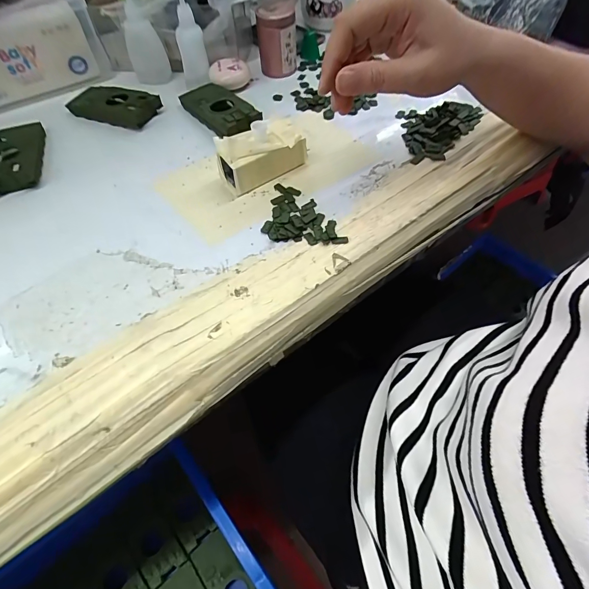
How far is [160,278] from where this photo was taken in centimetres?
29.7

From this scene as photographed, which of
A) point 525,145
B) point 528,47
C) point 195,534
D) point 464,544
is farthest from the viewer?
point 195,534

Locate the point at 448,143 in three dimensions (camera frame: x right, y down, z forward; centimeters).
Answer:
(15.2, -14.9, 36.6)

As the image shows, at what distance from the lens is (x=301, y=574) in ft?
2.334

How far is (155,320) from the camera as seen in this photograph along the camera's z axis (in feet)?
0.891

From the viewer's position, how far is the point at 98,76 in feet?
1.536

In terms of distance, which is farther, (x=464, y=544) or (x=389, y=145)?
(x=389, y=145)

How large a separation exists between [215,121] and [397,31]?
20.5 centimetres

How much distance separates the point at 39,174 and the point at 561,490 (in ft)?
1.513

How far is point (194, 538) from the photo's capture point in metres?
0.427

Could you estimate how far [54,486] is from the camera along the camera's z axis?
0.729 feet

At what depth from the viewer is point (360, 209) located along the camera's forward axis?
33.2 cm

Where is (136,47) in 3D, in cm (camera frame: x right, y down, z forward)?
(-18.9, -29.5, 44.3)

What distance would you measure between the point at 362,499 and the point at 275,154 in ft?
1.021

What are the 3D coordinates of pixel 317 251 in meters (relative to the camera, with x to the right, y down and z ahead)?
(0.019, -0.036, 0.308)

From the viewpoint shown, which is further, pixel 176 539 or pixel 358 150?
pixel 176 539

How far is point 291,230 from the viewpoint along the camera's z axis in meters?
0.314

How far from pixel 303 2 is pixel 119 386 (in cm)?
56.9

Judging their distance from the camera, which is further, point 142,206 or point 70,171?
point 70,171

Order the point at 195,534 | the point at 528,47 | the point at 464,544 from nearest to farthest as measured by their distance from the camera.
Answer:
the point at 464,544
the point at 528,47
the point at 195,534

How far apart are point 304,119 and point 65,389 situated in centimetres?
34.6

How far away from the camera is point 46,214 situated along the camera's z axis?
0.338 m

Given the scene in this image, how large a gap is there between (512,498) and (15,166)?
455 millimetres
